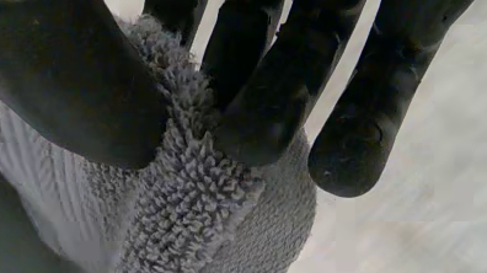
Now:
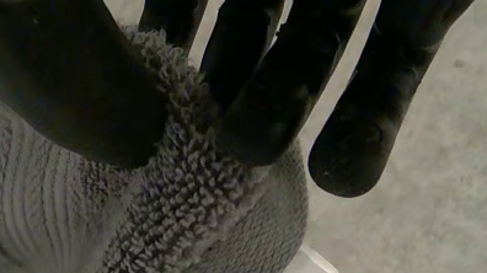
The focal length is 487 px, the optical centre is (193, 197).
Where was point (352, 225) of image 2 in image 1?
out of view
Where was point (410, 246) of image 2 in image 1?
out of view
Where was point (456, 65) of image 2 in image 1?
out of view
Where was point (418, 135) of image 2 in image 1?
out of view
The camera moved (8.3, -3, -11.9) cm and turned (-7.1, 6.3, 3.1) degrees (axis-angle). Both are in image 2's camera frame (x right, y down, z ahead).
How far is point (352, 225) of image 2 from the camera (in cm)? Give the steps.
In image 1: out of view, so can't triangulate
Estimated depth ≈ 65.8 cm
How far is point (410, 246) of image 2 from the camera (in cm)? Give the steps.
In image 1: out of view, so can't triangulate
Estimated depth ≈ 64.0 cm
